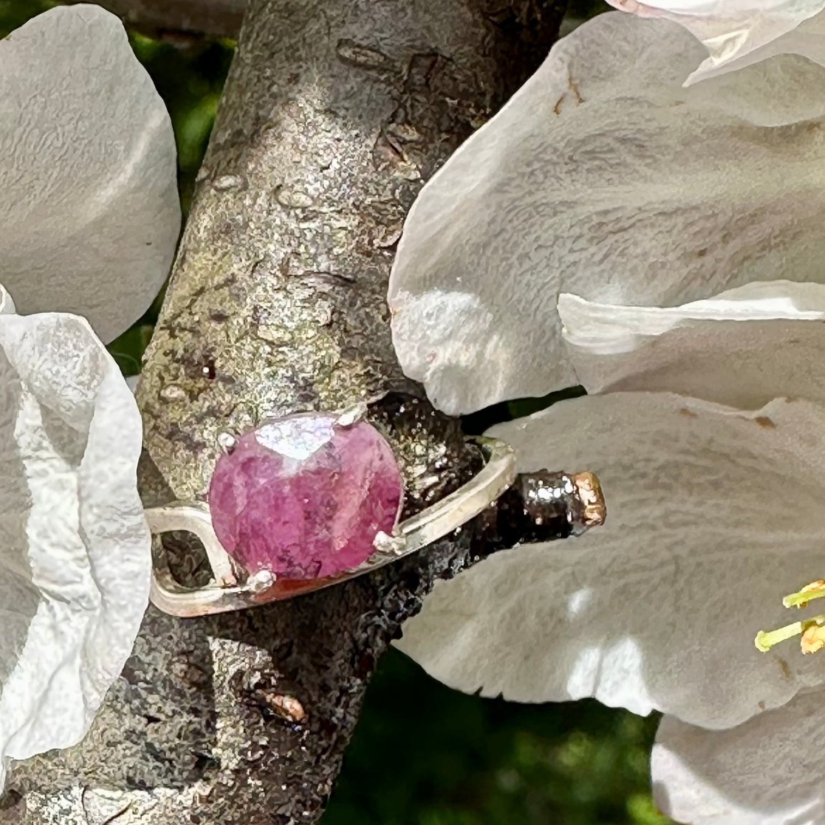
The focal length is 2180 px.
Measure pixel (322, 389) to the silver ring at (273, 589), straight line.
Around 0.010 metres, point to point.
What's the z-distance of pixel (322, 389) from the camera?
Close to 0.105 metres.
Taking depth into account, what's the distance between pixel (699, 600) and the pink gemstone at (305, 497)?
Just about 0.029 metres.
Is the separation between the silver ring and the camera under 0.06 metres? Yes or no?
No
